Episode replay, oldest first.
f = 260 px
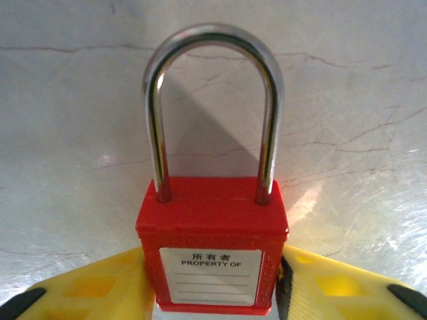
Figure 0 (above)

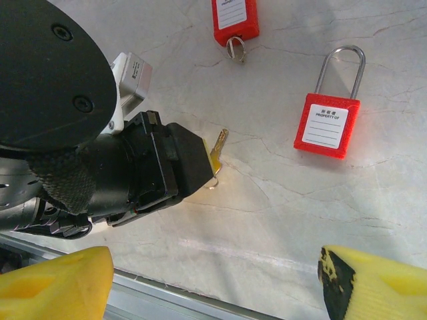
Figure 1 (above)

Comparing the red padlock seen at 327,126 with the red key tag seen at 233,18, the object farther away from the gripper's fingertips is the red key tag.
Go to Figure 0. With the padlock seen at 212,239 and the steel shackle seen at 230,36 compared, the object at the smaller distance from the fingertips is the padlock.
